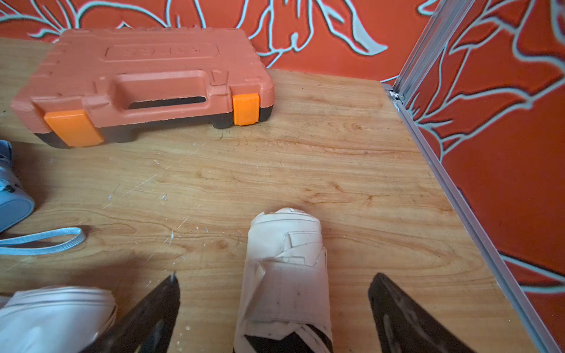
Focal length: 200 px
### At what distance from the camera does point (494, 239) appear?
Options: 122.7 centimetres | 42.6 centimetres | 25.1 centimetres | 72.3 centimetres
25.1 centimetres

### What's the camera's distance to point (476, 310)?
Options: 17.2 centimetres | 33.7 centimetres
17.2 centimetres

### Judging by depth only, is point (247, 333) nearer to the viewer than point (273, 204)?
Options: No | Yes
Yes

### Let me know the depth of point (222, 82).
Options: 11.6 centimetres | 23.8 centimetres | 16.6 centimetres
23.8 centimetres

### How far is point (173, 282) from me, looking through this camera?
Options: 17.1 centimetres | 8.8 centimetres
8.8 centimetres

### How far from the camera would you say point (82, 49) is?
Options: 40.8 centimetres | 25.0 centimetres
25.0 centimetres

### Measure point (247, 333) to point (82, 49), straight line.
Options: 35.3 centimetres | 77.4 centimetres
35.3 centimetres

